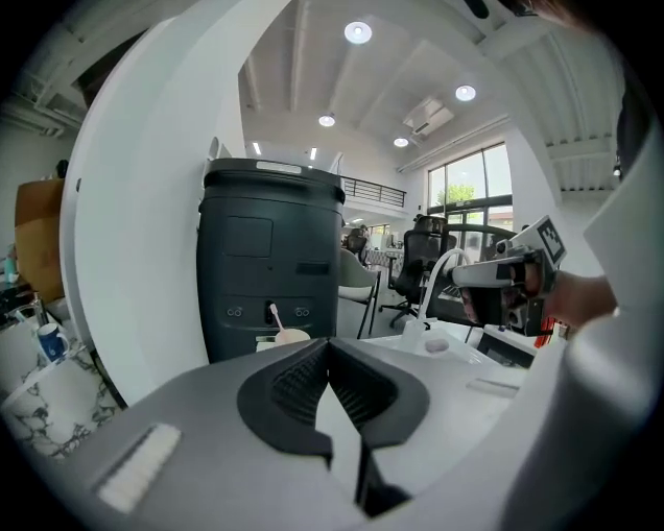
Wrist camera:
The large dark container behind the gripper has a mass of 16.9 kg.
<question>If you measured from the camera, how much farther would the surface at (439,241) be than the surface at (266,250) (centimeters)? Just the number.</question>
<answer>83.2</answer>
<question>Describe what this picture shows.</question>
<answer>A wide-angle view past a gripper's dark jaws shows a big dark bin-like container, a white partition, office chairs and a person's arm beside a handheld device in a bright, high-ceilinged room.</answer>
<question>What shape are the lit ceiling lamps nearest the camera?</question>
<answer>They are round.</answer>
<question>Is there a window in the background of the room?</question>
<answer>Yes, there is a large window in the background.</answer>
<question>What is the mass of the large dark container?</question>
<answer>The large dark container has a mass of 16.9 kg.</answer>
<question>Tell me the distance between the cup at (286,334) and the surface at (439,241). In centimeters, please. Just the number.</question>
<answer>150.1</answer>
